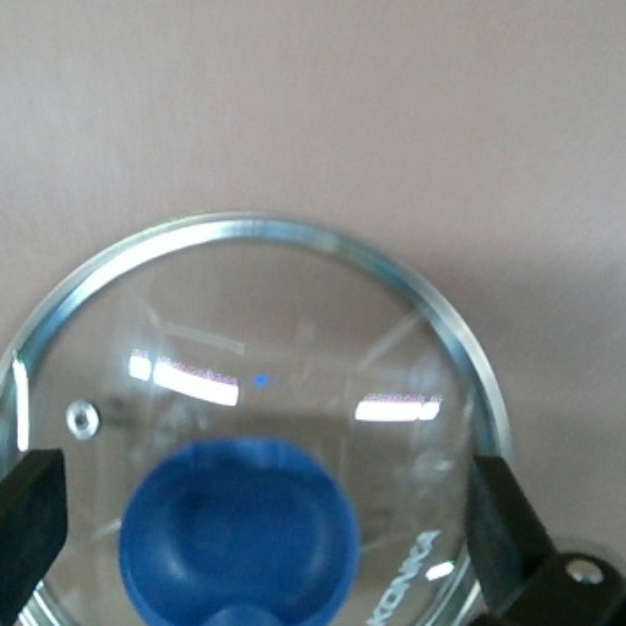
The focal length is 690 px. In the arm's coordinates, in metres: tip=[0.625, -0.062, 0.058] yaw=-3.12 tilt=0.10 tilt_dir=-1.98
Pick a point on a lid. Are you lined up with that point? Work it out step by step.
Lid: pixel (267, 406)
Spot straight below the gripper: (268, 475)
Gap right in the image: about -0.002 m
Gap up in the image: about 0.006 m
Image right, in the arm's axes = (cos(yaw), sin(yaw)) = (cos(-3.12), sin(-3.12)) = (-1.000, -0.022)
Image up, in the arm's axes = (-sin(yaw), cos(yaw)) = (0.022, -1.000)
Move = gap right * image right + gap up * image up = -0.002 * (-1.000, -0.022) + 0.006 * (0.022, -1.000) = (0.002, -0.006) m
Goal = tip + move = (0.625, -0.062) + (0.002, -0.006) = (0.627, -0.068) m
Distance to move = sqrt(0.002^2 + (-0.006)^2) = 0.006 m
Lined up (within 0.02 m)? 0.006 < 0.02, so yes
